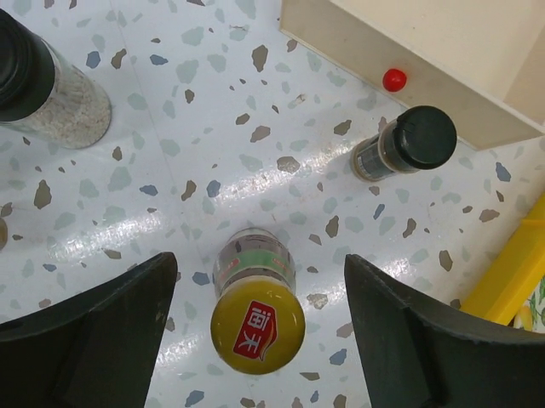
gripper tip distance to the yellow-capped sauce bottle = 0.039 m
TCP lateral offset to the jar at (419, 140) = right 0.097 m
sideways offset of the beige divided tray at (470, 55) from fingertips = right 0.195 m
